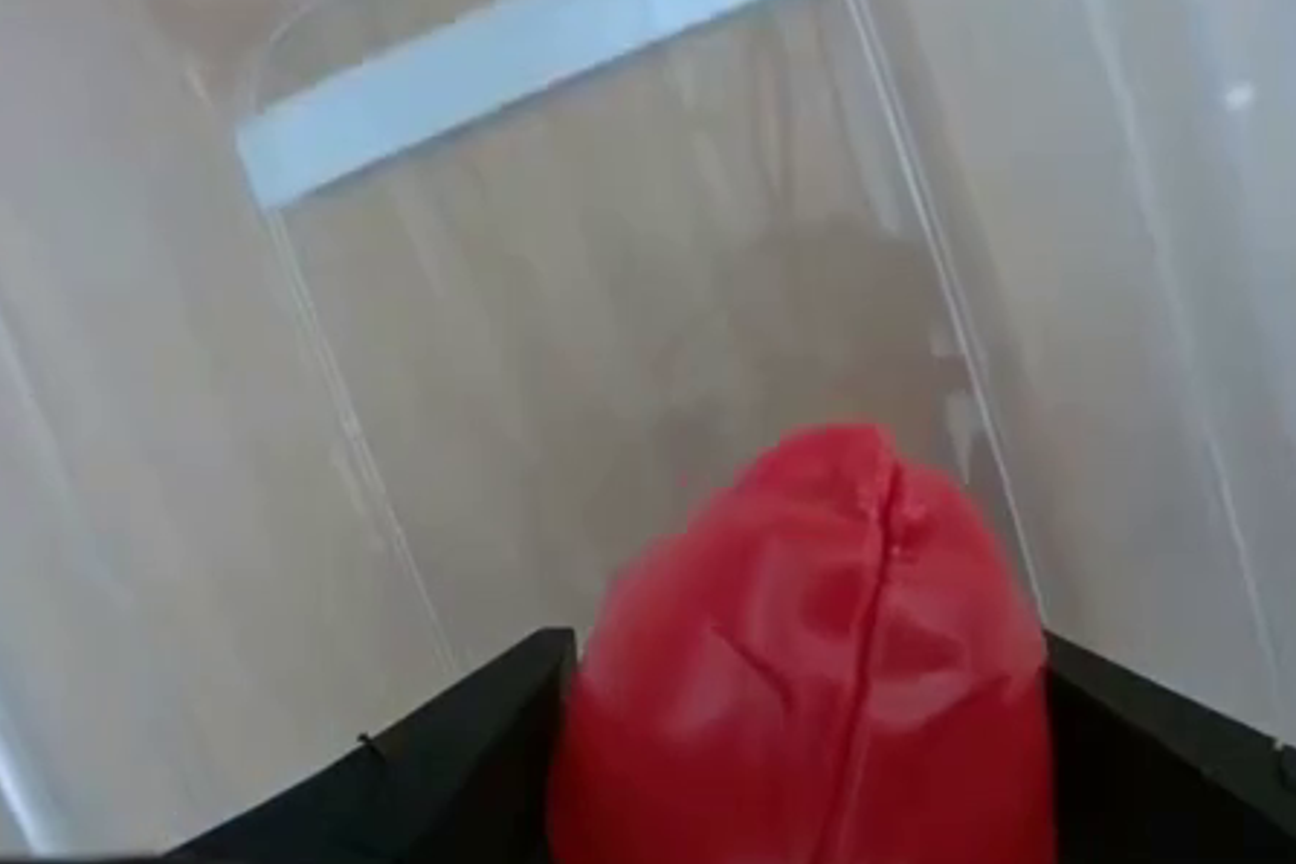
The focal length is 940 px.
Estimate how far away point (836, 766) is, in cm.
7.5
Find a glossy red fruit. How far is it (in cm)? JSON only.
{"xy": [807, 801], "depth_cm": 7.5}
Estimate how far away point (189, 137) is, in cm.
12.7
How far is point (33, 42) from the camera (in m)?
0.128
